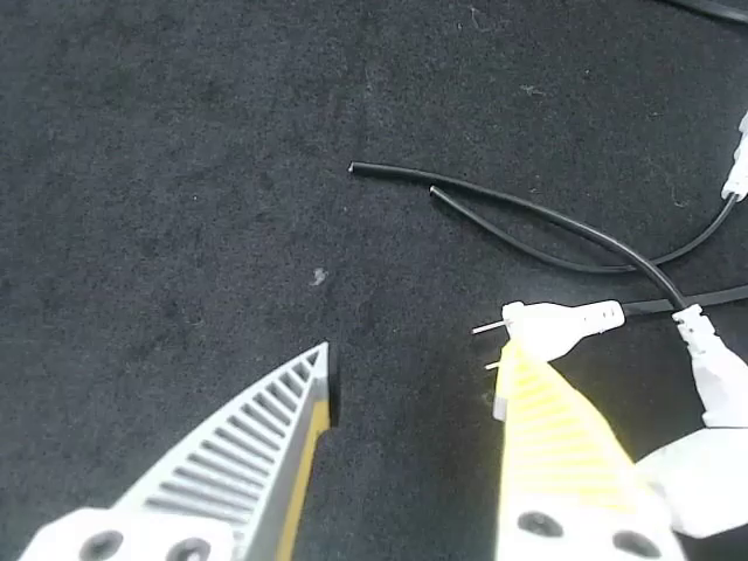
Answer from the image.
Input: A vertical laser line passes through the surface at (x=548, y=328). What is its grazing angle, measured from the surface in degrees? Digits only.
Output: 81
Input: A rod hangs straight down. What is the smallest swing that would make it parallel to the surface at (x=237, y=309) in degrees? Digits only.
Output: 90
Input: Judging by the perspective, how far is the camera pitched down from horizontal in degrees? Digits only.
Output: 75
